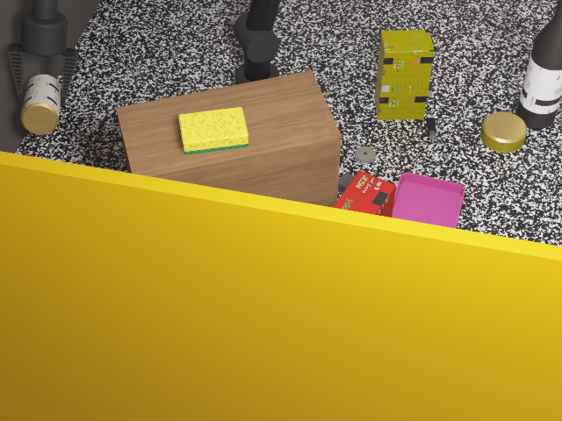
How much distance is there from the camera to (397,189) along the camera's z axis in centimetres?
172.4

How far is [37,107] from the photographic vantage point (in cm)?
168.9

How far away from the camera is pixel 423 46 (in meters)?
1.751

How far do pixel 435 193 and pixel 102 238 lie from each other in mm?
750

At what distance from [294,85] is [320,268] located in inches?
18.01

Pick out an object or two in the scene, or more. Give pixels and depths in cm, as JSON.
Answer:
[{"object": "box", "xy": [403, 74], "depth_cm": 178.3}, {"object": "sponge", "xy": [213, 131], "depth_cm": 141.2}]

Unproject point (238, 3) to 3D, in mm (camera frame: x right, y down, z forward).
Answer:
(-95, -464, 2117)

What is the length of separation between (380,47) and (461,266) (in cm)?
80.4

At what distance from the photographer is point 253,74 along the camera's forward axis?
1880 mm

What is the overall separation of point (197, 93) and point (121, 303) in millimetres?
380

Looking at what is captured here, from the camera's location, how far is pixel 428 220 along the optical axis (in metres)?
1.704

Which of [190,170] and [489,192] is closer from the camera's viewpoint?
[190,170]

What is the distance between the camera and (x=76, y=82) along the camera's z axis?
6.395 ft

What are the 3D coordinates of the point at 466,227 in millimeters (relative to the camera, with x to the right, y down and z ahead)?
(332, 31, 1697)

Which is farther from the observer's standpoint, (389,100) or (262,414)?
(389,100)

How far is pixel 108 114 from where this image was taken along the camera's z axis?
74.30 inches

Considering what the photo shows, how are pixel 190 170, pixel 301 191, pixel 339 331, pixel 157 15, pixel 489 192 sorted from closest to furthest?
pixel 339 331 < pixel 190 170 < pixel 301 191 < pixel 489 192 < pixel 157 15

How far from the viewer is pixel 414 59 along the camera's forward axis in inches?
69.14
